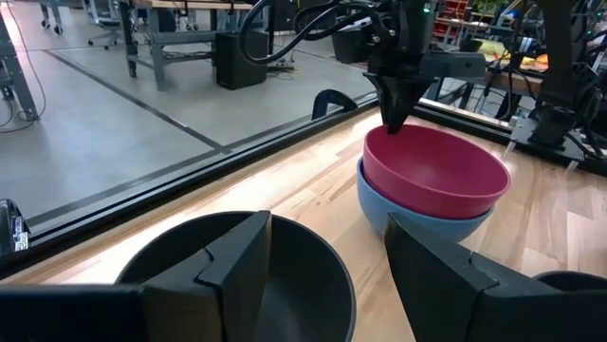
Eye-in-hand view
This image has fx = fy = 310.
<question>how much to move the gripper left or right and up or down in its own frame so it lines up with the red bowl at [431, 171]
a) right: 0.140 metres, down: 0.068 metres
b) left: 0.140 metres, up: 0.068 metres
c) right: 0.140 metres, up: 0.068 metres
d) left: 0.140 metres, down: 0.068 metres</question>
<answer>a</answer>
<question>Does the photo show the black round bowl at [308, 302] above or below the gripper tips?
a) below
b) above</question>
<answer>a</answer>
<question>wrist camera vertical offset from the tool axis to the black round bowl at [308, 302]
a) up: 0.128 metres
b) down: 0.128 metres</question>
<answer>b</answer>
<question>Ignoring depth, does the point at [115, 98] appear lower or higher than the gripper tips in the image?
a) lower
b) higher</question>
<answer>b</answer>
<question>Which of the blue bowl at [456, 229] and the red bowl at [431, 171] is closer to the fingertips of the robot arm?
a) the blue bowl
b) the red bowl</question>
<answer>a</answer>
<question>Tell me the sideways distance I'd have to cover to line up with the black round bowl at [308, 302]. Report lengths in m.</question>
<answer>Left: 0.008 metres.</answer>
